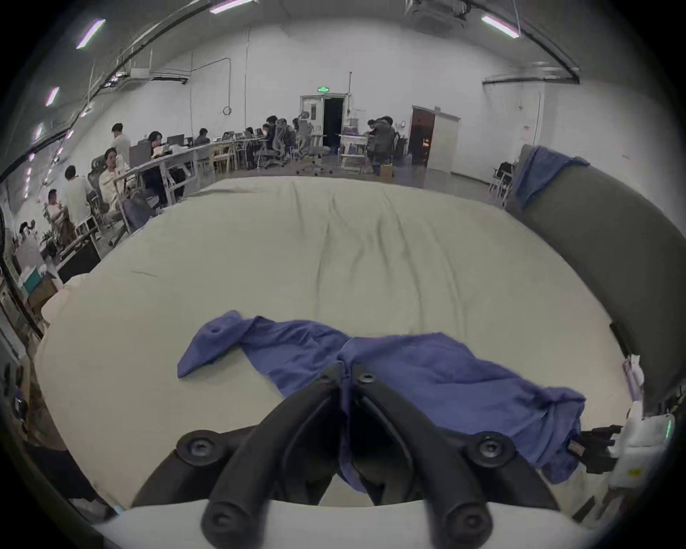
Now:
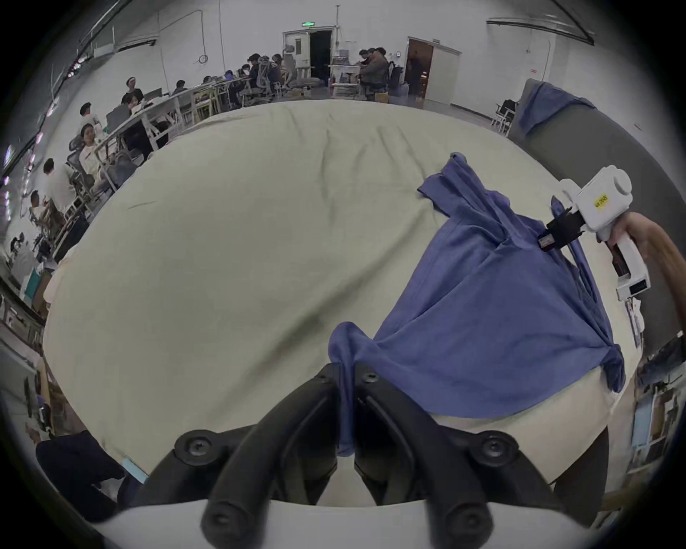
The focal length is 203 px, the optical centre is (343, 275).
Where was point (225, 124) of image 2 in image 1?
[234, 196]
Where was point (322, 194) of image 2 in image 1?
[314, 314]
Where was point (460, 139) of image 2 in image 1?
[458, 227]
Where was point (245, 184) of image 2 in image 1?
[244, 287]
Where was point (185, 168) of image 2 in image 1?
[191, 245]
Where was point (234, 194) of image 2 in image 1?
[232, 297]
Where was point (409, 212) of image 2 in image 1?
[395, 337]
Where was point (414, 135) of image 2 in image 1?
[412, 230]
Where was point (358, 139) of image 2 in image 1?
[356, 238]
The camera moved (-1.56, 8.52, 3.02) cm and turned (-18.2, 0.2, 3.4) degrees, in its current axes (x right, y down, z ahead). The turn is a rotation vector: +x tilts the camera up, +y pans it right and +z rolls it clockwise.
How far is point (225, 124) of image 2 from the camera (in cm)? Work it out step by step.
In image 1: (234, 196)
Lens distortion: too large to triangulate
Depth ≈ 60.1 cm
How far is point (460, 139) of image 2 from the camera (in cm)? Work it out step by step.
In image 1: (458, 227)
Lens distortion: too large to triangulate
Depth ≈ 54.7 cm
